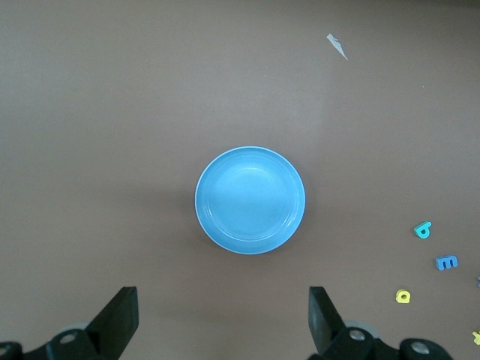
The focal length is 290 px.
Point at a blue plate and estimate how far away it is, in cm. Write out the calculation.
Position in the image: (250, 191)
Edge pixels: (195, 200), (304, 200)
Span in pixels = 304 - 195 = 109 px
Actual span: about 19.6 cm
Distance = focal length * actual span / span in pixels = 290 * 19.6 / 109 = 52.1 cm
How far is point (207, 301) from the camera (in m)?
0.575
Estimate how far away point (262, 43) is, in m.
0.507
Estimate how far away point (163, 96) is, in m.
0.519
